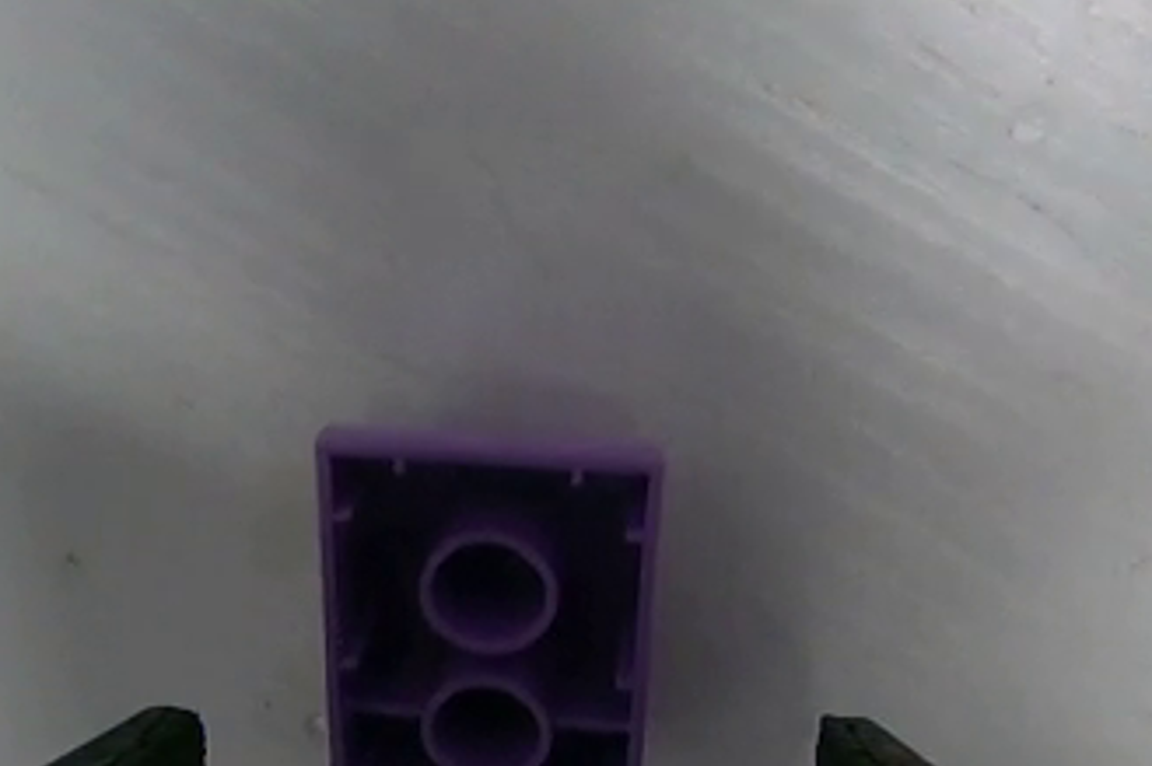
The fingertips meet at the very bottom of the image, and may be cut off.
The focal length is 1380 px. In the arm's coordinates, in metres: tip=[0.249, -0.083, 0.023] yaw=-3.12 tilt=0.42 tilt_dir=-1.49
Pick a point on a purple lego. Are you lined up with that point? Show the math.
Purple lego: at (488, 568)
Going straight down, the gripper lands at: (502, 744)
Gap right in the picture ≈ 0.001 m
Gap up in the picture ≈ 0.024 m
Picture right, in the arm's axes = (cos(yaw), sin(yaw)) = (cos(-3.12), sin(-3.12)) = (-1.000, -0.022)
Picture up, in the arm's axes = (-sin(yaw), cos(yaw)) = (0.022, -1.000)
Move = gap right × picture right + gap up × picture up = 0.001 × (-1.000, -0.022) + 0.024 × (0.022, -1.000) = (0.000, -0.024) m
Goal = tip + move = (0.249, -0.083) + (0.000, -0.024) = (0.249, -0.107) m
Distance to move = √(0.000² + (-0.024)²) = 0.024 m
Lined up (within 0.02 m)? 0.024 ≥ 0.02, so no
